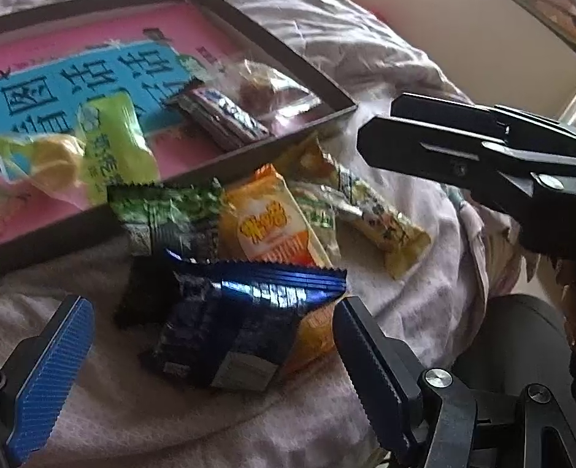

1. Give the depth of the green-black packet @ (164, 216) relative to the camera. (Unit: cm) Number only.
15.5
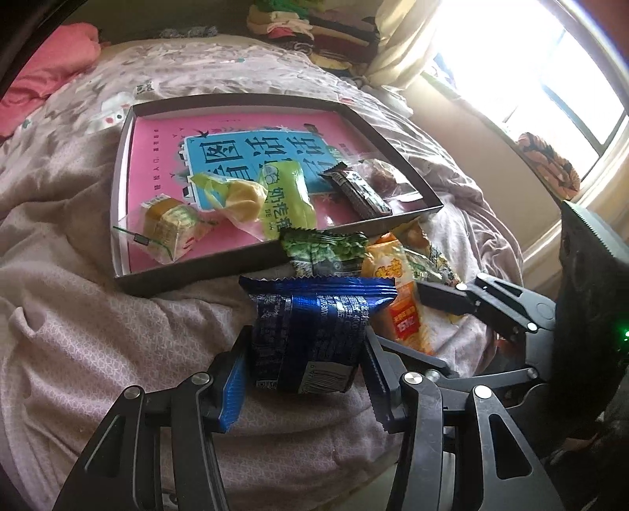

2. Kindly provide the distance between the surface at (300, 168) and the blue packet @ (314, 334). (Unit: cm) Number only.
15.0
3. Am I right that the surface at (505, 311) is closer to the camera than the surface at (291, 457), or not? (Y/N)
N
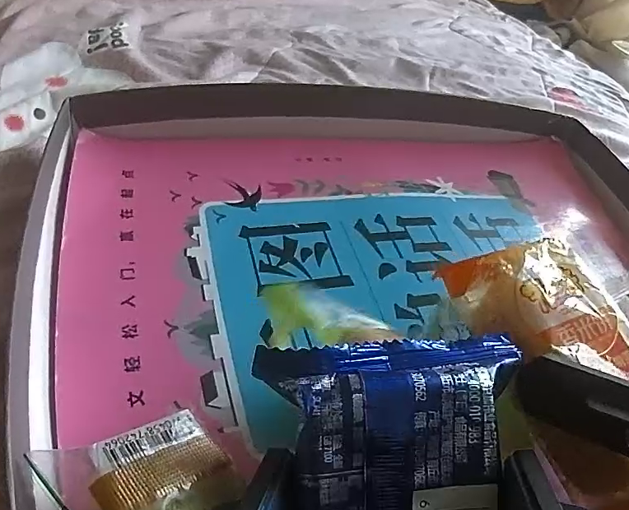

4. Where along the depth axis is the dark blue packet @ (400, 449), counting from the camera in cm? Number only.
10.2
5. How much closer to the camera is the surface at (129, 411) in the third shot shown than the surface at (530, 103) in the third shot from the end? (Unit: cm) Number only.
114.8
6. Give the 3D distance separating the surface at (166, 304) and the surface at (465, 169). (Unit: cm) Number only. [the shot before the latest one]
180.6
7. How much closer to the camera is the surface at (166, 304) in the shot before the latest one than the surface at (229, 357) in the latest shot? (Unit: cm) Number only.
5.2
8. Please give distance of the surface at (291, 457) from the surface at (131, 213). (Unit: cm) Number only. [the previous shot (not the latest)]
16.2
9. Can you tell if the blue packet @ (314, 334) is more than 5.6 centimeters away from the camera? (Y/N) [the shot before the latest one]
Y
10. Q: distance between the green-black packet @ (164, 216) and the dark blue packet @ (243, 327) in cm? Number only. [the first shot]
5.8
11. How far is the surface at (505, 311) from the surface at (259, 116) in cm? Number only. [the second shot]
32.9
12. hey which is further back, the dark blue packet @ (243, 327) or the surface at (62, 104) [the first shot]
surface at (62, 104)
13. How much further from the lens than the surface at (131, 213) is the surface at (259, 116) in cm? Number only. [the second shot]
15.2
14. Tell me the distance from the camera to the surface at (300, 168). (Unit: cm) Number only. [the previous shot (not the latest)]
19.5
